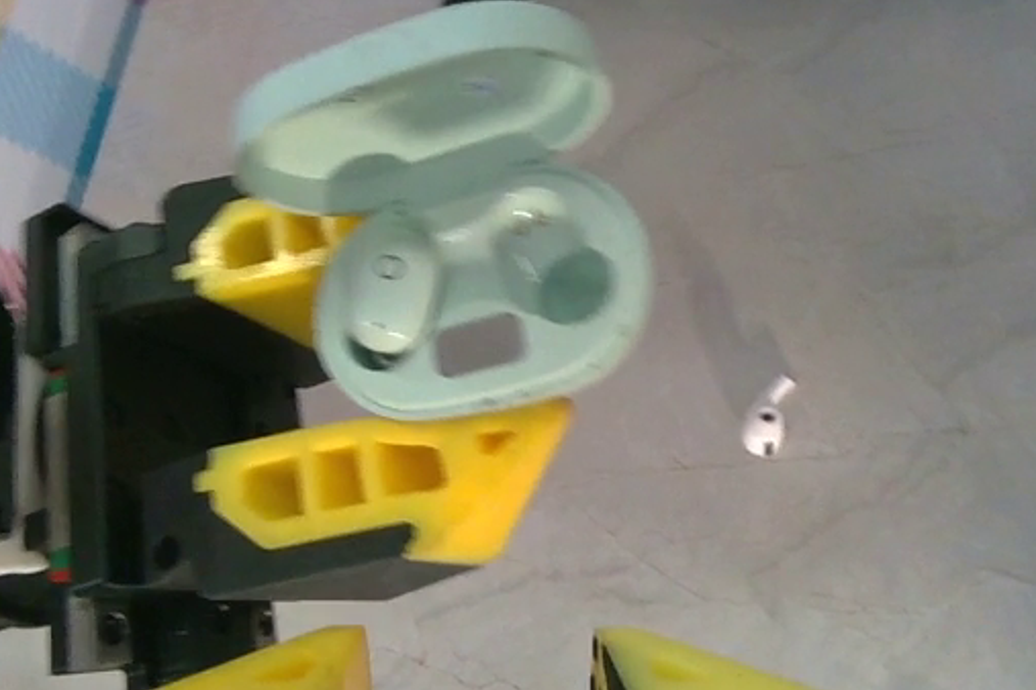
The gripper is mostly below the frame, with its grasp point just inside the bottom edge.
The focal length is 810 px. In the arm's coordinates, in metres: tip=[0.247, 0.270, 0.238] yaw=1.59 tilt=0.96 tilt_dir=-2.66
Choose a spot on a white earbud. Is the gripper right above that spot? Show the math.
White earbud: pixel (765, 425)
Where the gripper would land: (837, 670)
Offset right in the picture ≈ -0.008 m
Offset up in the picture ≈ 0.082 m
Picture right, in the arm's axes = (cos(yaw), sin(yaw)) = (cos(1.59), sin(1.59)) = (-0.019, 1.000)
Picture up, in the arm's axes = (-sin(yaw), cos(yaw)) = (-1.000, -0.019)
Move = offset right × picture right + offset up × picture up = -0.008 × (-0.019, 1.000) + 0.082 × (-1.000, -0.019) = (-0.082, -0.010) m
Target = tip + move = (0.247, 0.270) + (-0.082, -0.010) = (0.165, 0.260) m
Length of the move = √((-0.082)² + (-0.010)²) = 0.083 m
Lined up (within 0.02 m)? 0.083 ≥ 0.02, so no
